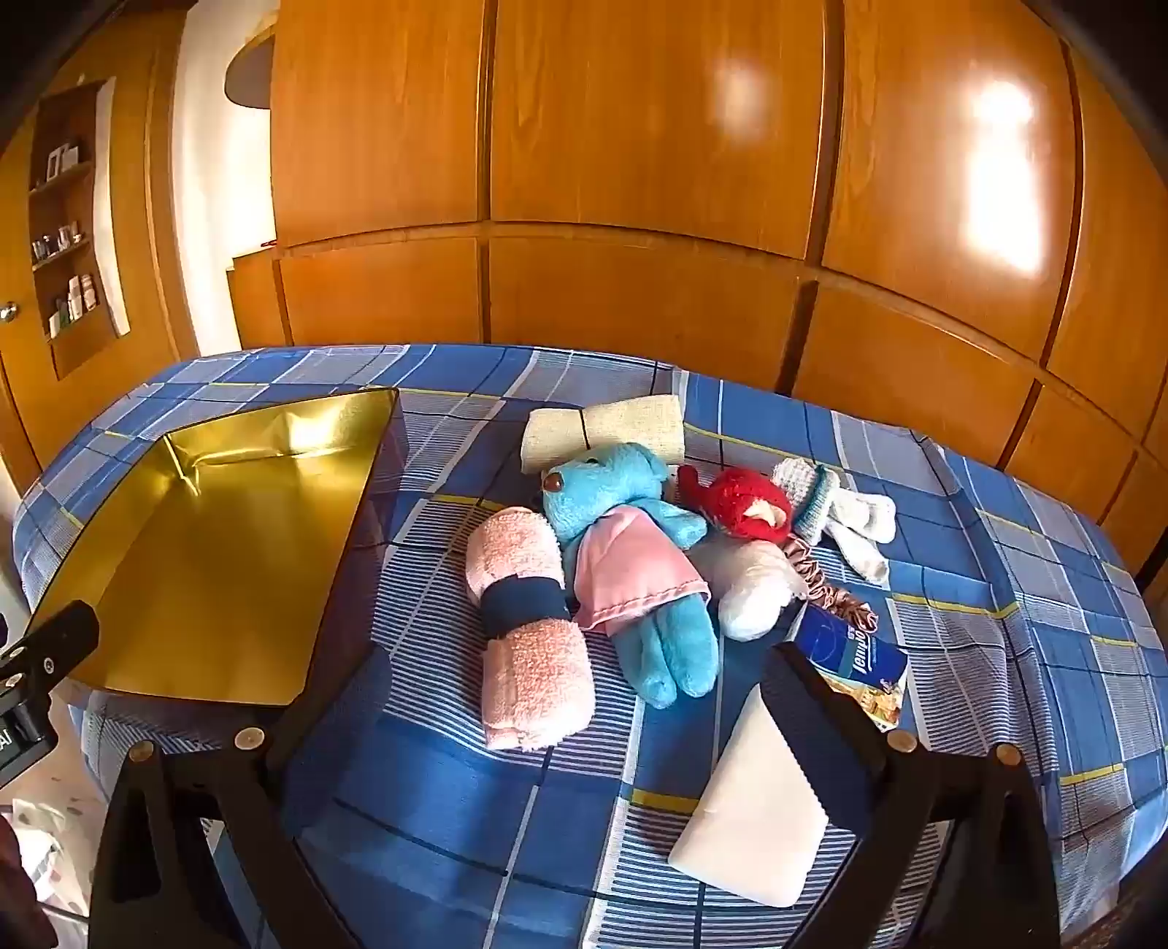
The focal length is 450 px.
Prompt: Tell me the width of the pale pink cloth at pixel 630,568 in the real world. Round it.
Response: 5 cm.

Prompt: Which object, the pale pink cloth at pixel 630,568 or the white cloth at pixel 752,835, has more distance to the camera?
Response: The pale pink cloth.

